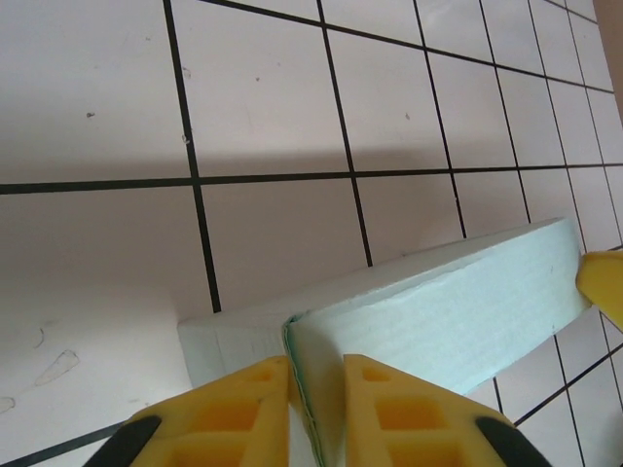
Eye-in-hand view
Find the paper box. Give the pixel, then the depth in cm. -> <448, 322>, 11.5 cm
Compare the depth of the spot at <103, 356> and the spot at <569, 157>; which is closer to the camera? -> the spot at <103, 356>
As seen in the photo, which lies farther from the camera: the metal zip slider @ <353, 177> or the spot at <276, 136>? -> not in frame
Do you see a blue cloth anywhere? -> no
